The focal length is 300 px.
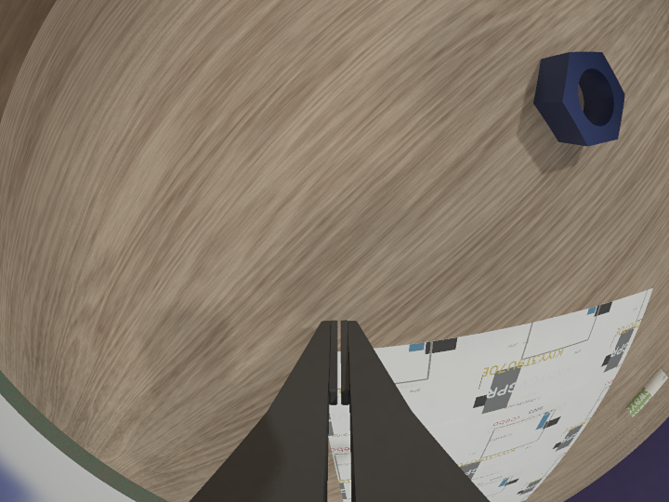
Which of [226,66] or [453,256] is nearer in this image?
[226,66]

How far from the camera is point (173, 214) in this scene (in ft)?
0.324

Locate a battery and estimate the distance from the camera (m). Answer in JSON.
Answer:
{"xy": [645, 391], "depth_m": 0.149}

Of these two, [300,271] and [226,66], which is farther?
[300,271]

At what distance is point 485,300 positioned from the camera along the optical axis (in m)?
0.112

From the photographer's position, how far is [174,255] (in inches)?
4.13

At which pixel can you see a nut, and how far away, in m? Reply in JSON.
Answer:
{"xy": [565, 101], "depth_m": 0.067}

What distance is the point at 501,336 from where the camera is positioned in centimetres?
12.0

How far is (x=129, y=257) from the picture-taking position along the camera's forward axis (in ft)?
0.345

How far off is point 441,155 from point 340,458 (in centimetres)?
17.2

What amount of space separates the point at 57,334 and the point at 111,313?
2.52 inches

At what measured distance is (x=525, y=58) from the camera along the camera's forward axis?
0.077 m

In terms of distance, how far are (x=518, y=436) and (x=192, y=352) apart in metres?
0.211

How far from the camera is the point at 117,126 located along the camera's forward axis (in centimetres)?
8.6

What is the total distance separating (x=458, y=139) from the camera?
0.294 ft

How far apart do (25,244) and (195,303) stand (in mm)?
113

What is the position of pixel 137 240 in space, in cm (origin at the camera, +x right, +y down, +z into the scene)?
(-7.8, -0.4, 10.2)

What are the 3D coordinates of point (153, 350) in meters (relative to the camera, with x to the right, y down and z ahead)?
(-0.087, 0.048, 0.123)
